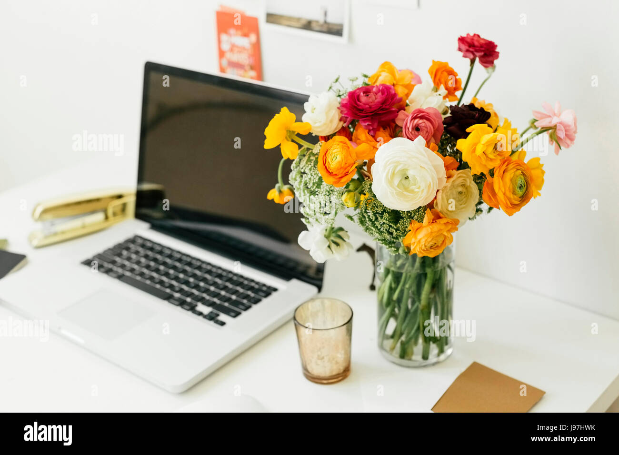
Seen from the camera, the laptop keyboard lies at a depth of 1197 mm.
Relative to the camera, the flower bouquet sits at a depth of 895 mm.
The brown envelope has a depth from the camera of 1018 mm.
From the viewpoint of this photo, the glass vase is 1036 mm away.
